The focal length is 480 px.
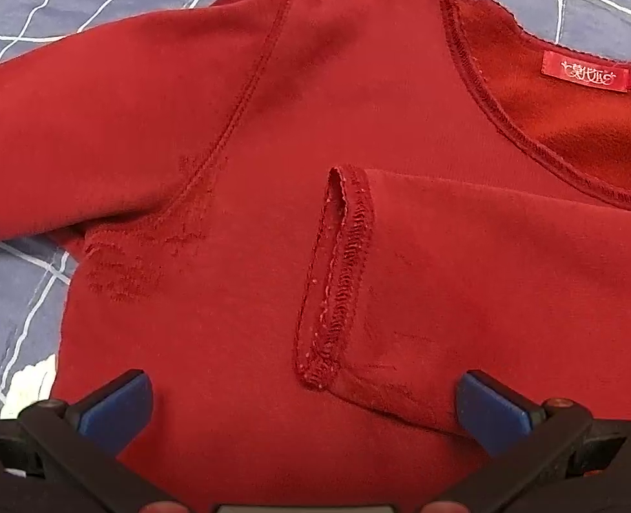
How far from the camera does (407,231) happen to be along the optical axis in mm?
185

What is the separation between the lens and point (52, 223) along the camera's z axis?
199mm

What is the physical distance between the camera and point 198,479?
0.161 meters

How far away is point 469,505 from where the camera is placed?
0.062 meters

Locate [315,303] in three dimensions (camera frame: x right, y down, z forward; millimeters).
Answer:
(0, 18, 180)

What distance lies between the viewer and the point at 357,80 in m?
0.215

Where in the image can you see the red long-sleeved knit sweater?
(237, 212)

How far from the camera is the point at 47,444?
73 millimetres

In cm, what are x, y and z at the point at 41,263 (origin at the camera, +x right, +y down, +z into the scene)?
(-13.3, 0.3, 20.7)

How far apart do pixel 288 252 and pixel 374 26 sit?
0.126m

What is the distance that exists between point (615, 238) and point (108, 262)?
22.1 centimetres

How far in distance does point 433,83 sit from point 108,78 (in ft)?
0.533

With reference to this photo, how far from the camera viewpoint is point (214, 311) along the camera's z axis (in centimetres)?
18.4

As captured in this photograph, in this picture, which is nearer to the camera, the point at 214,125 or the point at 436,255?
the point at 436,255

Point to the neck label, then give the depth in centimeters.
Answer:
(592, 73), 20.8 centimeters

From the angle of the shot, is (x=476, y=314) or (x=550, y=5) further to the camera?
(x=550, y=5)

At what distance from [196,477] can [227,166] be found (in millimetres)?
130

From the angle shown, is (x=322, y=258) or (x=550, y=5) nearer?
(x=322, y=258)

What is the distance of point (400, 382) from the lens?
16.7cm
